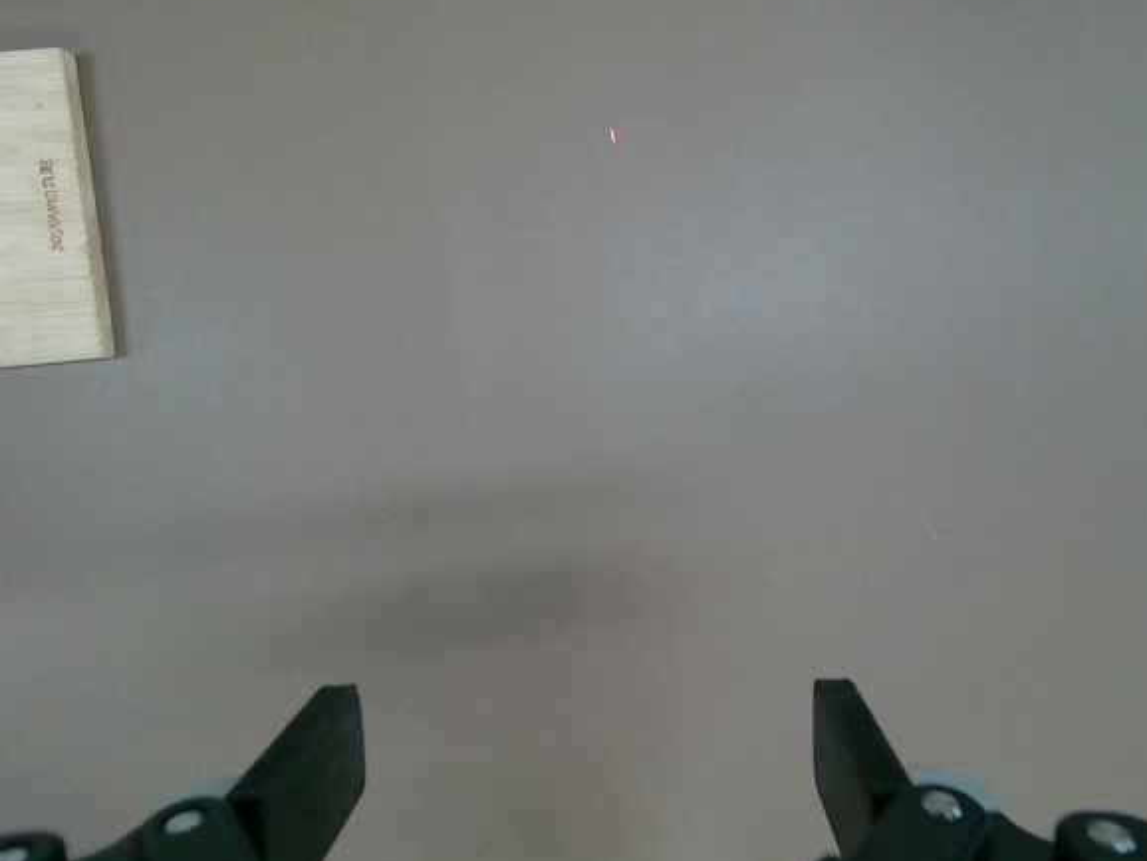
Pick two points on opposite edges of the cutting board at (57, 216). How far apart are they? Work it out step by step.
Real size ≈ 24.2 cm
Endpoints: (57, 50), (57, 362)
Apparent size = 362 - 50 = 312 px
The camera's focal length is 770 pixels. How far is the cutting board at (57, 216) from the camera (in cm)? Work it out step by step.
Depth = focal length * real size / apparent size = 770 * 24.2 / 312 = 59.7 cm
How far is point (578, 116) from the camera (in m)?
0.602
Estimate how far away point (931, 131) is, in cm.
60.0
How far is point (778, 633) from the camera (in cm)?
62.0
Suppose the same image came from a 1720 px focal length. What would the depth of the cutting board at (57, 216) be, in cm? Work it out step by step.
Depth = focal length * real size / apparent size = 1720 * 24.2 / 312 = 133.4 cm
